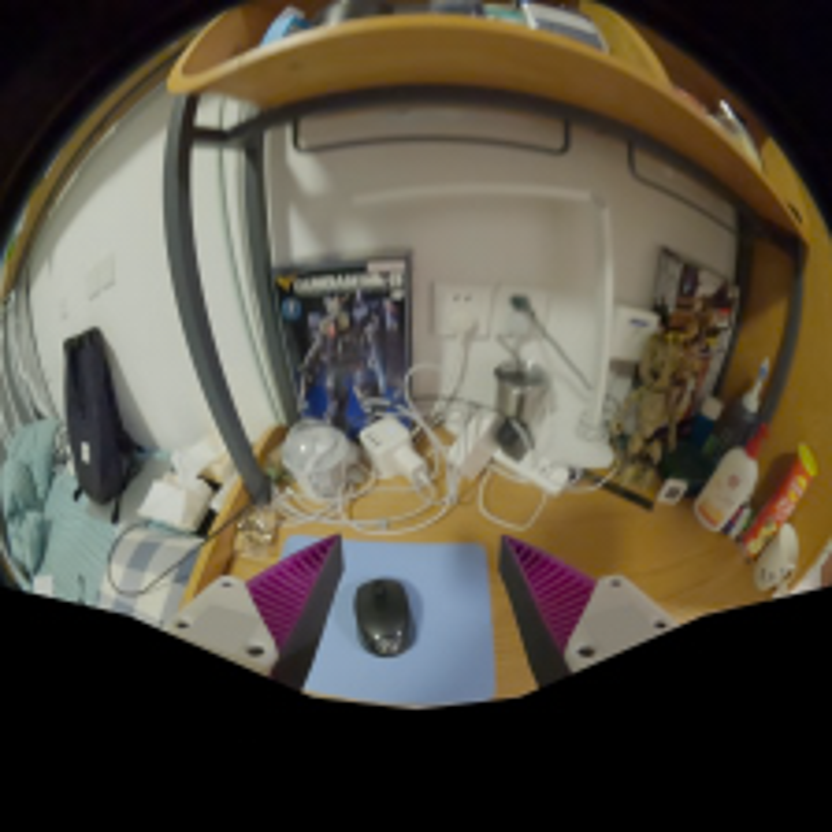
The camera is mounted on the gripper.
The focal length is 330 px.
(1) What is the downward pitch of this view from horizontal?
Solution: 37°
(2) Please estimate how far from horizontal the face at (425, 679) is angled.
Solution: 1°
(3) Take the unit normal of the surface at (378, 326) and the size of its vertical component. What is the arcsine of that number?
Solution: 0°
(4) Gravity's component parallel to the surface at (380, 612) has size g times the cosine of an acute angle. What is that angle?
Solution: 86°
